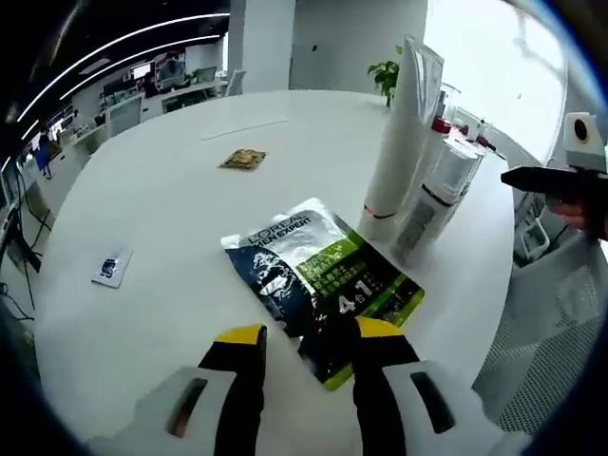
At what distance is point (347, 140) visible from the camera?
39.8 centimetres

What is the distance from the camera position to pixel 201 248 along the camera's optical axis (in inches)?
7.02

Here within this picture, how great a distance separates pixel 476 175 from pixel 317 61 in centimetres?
325.3

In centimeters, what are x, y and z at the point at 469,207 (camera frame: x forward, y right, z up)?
(27.5, 29.2, 3.7)

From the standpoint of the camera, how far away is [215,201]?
228mm

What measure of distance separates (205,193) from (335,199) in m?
0.170

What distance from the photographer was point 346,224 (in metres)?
0.207

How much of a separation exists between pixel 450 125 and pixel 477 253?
6.91 inches

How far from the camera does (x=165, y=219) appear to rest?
20.0 centimetres

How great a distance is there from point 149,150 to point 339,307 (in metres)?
0.519

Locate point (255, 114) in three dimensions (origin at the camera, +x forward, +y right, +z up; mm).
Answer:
(514, -156, 337)

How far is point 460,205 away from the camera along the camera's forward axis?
0.275 meters

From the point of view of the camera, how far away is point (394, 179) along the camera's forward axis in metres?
0.152

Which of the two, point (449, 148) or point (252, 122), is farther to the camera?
point (252, 122)

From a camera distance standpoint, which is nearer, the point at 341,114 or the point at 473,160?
the point at 473,160

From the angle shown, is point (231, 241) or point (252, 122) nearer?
point (231, 241)

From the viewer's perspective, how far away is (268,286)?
0.155 metres
